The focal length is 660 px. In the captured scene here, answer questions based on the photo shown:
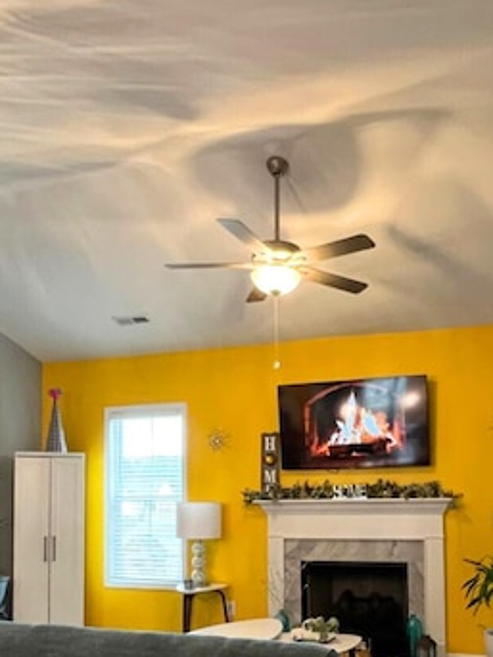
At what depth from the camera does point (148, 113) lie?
3465mm

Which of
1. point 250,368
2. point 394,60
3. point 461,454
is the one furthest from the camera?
point 250,368

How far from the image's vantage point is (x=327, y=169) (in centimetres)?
428

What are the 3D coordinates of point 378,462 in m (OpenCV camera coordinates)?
(1.16, 1.19, 5.51)

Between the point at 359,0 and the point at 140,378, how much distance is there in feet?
15.3

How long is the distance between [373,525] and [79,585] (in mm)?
2824

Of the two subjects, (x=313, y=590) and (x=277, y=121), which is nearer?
(x=277, y=121)

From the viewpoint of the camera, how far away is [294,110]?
11.7 feet

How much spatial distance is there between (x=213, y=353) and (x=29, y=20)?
405 cm

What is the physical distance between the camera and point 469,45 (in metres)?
2.91

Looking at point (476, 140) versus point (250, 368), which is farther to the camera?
point (250, 368)

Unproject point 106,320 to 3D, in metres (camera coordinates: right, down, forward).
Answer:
(-1.24, 0.02, 6.27)

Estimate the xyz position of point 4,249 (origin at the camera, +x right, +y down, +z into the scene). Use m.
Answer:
(-1.85, -0.52, 5.57)

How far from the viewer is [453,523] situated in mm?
5152

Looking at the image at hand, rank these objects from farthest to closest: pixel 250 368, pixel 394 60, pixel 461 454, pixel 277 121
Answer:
1. pixel 250 368
2. pixel 461 454
3. pixel 277 121
4. pixel 394 60

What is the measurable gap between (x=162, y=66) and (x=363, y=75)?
87 cm

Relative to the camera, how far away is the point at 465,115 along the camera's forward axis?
3.89 meters

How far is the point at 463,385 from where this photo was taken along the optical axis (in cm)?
543

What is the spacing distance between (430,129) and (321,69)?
1138 millimetres

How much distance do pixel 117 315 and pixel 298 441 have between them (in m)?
1.96

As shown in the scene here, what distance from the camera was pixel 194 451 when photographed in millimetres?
6266

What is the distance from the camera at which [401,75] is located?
10.5 ft

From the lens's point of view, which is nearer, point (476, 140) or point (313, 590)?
point (476, 140)
